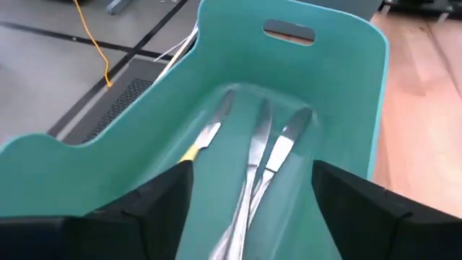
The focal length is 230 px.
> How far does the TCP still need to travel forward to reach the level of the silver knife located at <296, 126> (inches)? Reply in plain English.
The gripper's remaining advance to be level with the silver knife located at <296, 126> is 6.7 inches.
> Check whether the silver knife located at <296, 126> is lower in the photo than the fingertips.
No.
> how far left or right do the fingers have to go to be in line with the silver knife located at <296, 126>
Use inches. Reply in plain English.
To line the gripper up with the silver knife located at <296, 126>, it needs to move 2.6 inches right.
